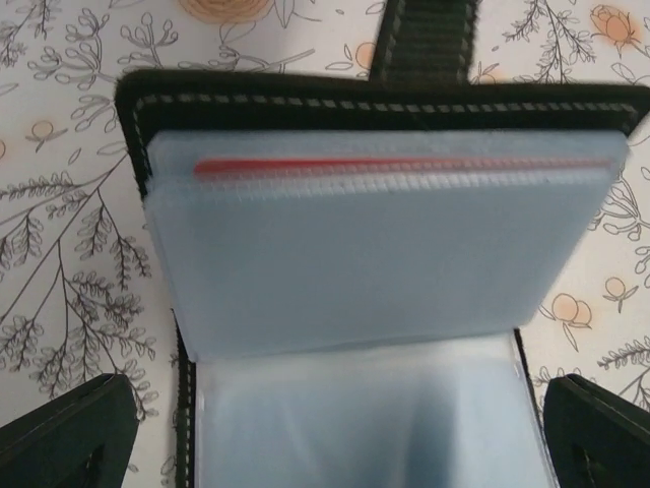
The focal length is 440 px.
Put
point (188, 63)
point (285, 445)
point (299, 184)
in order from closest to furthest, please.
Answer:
point (299, 184) < point (285, 445) < point (188, 63)

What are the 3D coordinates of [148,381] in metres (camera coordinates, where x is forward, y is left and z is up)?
(0.129, 0.052, -0.040)

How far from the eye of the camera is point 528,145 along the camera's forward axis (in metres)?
0.09

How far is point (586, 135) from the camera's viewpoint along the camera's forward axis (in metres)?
0.09

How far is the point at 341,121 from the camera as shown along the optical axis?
0.254 ft

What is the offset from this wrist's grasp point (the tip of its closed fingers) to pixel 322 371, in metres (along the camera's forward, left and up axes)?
(0.033, 0.004, -0.003)

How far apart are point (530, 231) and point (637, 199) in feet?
0.30

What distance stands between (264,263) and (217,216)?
0.053ft

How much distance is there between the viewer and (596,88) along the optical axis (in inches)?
3.20

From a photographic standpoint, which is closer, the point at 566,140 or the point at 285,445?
the point at 566,140

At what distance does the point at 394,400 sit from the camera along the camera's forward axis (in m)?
0.13

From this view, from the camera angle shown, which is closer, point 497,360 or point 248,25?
point 497,360

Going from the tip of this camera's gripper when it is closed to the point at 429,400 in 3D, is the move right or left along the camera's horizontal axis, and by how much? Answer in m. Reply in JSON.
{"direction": "right", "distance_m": 0.027}

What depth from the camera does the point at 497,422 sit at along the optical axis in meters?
0.13

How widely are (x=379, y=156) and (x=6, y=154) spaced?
0.446 ft

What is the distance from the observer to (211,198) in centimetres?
7.8

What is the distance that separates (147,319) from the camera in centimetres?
13.4

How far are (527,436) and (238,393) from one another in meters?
0.09

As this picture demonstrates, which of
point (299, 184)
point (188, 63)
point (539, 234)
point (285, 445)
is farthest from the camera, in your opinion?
point (188, 63)

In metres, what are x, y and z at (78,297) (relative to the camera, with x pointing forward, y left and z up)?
(0.135, 0.075, -0.016)

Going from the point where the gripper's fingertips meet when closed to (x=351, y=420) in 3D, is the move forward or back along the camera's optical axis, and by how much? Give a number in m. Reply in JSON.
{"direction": "forward", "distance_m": 0.030}

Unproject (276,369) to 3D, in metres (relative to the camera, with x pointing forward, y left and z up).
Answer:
(0.128, 0.014, -0.036)

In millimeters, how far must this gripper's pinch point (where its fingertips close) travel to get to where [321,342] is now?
26

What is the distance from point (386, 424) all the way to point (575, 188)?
0.263 feet

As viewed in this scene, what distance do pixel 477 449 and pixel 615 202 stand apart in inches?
3.97

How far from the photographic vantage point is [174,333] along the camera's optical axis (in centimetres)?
13.3

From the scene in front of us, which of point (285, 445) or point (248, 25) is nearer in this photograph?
point (285, 445)
